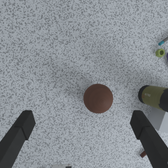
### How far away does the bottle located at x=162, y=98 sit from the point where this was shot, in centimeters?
23.2 centimeters

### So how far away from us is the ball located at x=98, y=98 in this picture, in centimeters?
22.1 centimeters

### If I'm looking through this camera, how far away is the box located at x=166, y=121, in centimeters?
28.0 centimeters

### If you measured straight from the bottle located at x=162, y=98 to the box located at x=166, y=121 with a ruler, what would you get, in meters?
0.092 meters

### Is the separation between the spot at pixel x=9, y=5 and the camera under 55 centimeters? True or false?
True

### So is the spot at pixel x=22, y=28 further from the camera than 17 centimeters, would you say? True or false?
True

